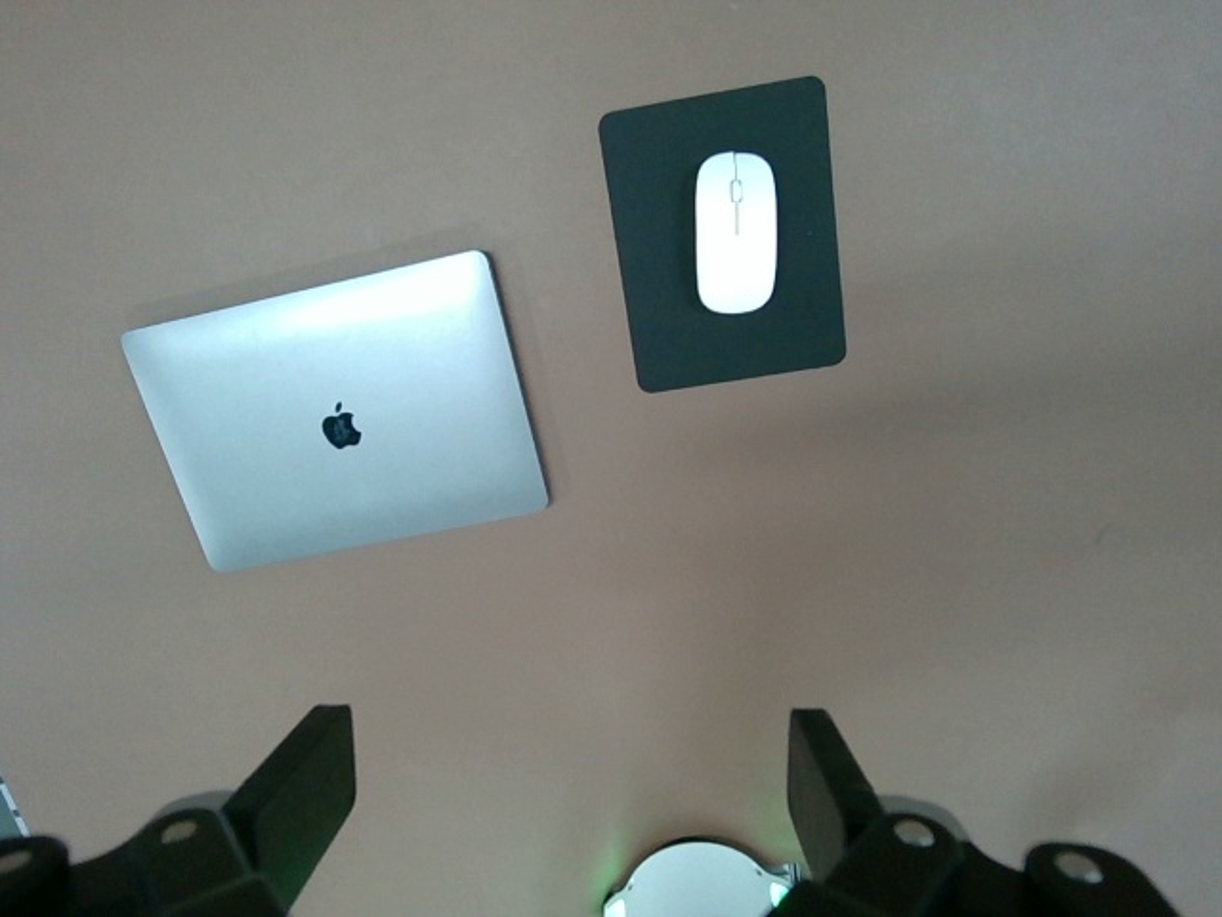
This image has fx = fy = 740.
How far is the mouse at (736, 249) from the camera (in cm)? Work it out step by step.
Actual size ~ 11.4 cm
Edge pixels: (736, 151), (736, 314)
Size in the image = 314 - 151 = 163 px
Distance from the camera = focal length * actual size / size in the image = 740 * 11.4 / 163 = 51.8 cm
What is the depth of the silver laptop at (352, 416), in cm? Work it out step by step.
Actual size ~ 30.4 cm
Edge pixels: (169, 459), (516, 378)
Size in the image = sqrt((516 - 169)**2 + (459 - 378)**2) = 356 px
Distance from the camera = focal length * actual size / size in the image = 740 * 30.4 / 356 = 63.2 cm
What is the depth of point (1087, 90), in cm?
52.3
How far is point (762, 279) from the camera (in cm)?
54.7
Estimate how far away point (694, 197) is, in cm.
55.0
